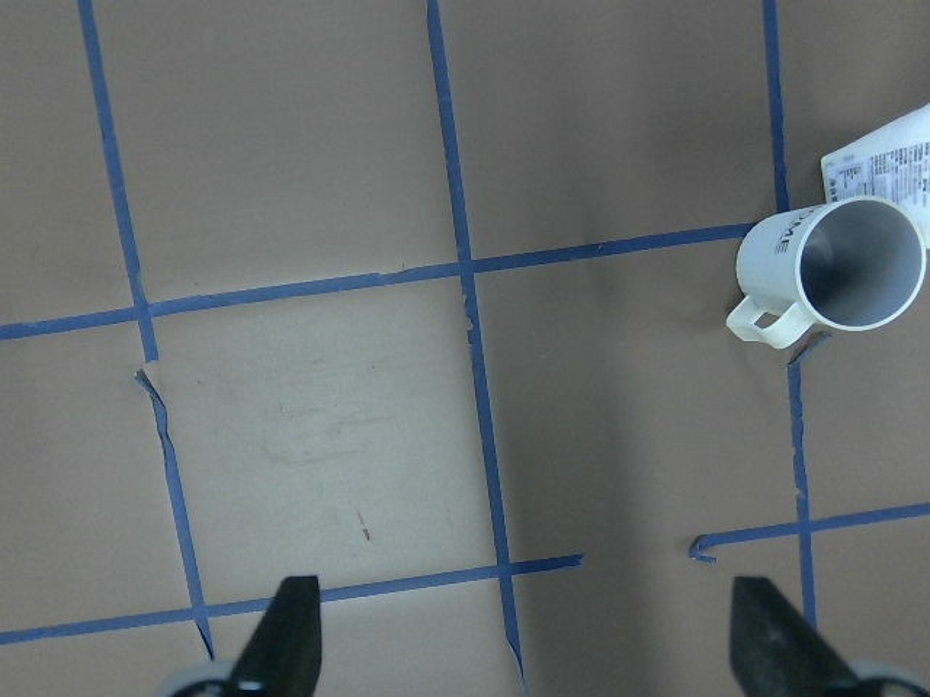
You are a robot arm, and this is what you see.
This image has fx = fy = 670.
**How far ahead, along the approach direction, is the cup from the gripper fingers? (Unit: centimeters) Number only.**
34.6

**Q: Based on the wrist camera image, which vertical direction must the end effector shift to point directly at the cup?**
up

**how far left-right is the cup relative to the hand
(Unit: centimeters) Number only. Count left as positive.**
-26.2

